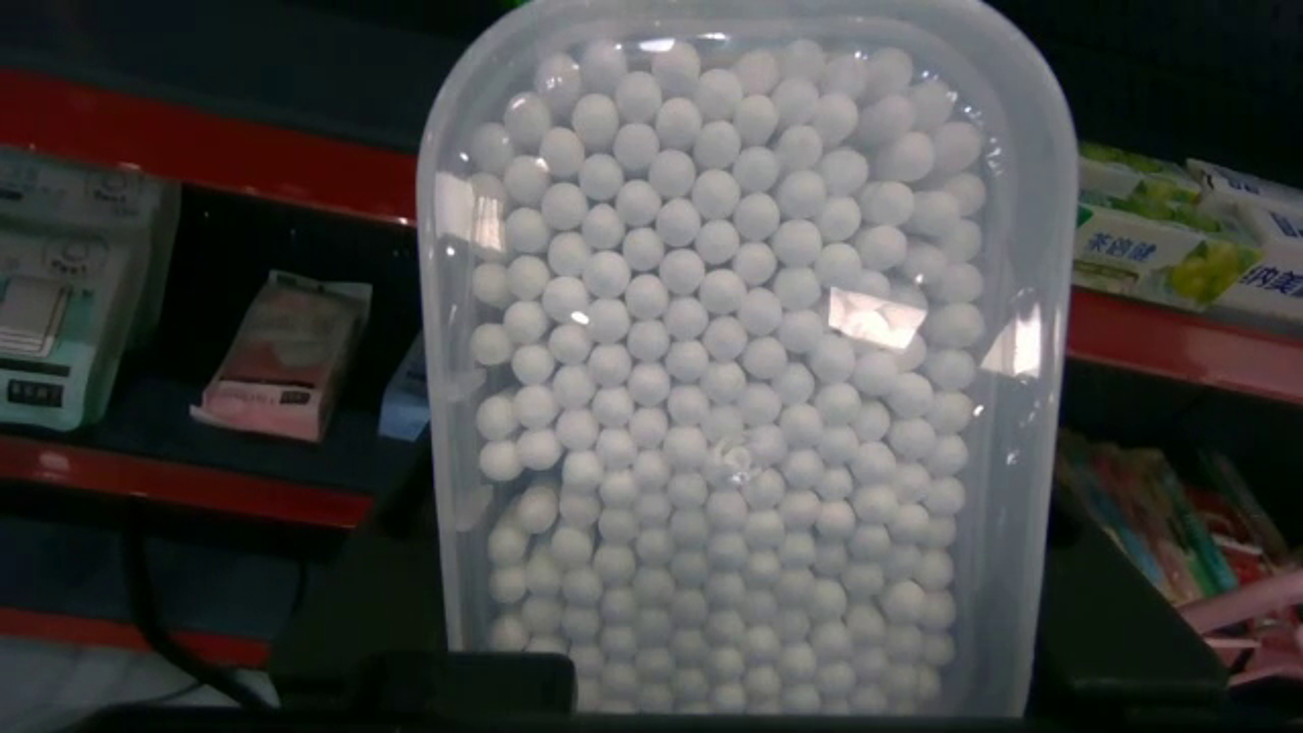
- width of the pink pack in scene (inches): 4.9
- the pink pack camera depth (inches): 26.7
